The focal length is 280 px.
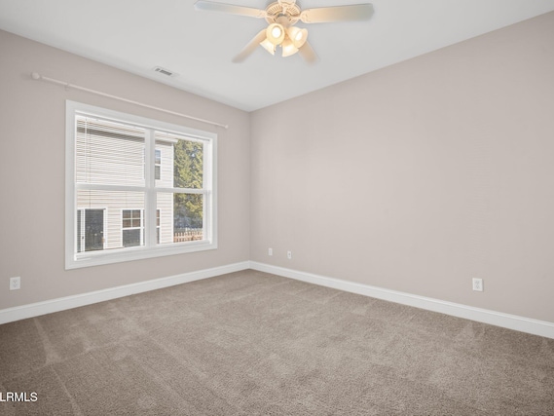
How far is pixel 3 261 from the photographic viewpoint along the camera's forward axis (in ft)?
8.53

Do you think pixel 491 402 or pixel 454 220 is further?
pixel 454 220

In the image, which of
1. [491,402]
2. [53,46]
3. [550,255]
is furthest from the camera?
[53,46]

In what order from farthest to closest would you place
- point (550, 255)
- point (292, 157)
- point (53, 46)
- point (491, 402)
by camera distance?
point (292, 157) > point (53, 46) > point (550, 255) > point (491, 402)

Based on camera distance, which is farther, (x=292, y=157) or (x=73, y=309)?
(x=292, y=157)

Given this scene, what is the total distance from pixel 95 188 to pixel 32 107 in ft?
3.16

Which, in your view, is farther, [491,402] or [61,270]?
[61,270]

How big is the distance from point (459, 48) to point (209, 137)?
3.29 meters

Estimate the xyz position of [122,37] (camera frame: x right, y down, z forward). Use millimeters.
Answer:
(-1523, -1675, 2744)

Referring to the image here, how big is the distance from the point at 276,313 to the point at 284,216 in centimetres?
180

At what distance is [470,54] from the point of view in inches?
111

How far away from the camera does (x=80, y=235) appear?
3175mm

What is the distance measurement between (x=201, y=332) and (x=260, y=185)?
9.26ft

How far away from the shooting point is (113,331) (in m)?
2.46

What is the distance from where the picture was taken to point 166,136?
3962mm

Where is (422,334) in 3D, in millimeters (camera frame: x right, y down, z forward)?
(1268, 1108, 2496)

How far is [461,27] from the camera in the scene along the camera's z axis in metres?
2.64

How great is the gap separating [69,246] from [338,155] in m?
3.36

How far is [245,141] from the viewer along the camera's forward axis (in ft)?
16.3

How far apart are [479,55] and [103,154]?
4.17m

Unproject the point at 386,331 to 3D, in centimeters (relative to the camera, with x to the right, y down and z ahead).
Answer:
(98, 111, 255)

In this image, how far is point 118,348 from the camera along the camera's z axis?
2177mm

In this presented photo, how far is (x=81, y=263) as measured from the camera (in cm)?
307
